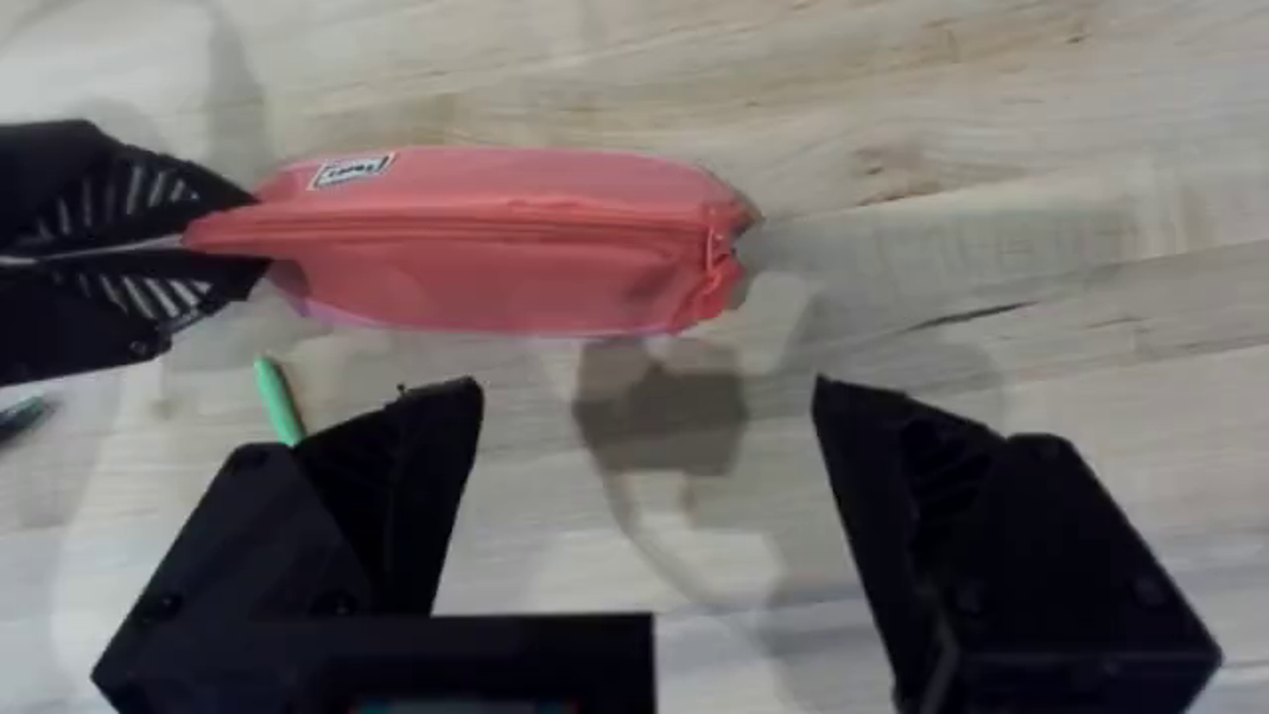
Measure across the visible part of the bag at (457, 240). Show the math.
Real size ≈ 20.8 cm
Edge pixels: (185, 235), (730, 245)
Apparent size = sqrt((730 - 185)^2 + (245 - 235)^2) = 545 px
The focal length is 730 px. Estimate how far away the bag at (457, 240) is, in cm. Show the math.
Distance = focal length * real size / apparent size = 730 * 20.8 / 545 = 27.9 cm
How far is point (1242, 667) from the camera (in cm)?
32.1
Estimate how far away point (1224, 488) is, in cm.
32.0
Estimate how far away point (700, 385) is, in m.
0.35
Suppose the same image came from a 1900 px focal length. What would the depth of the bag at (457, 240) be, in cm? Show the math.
Distance = focal length * real size / apparent size = 1900 * 20.8 / 545 = 72.5 cm
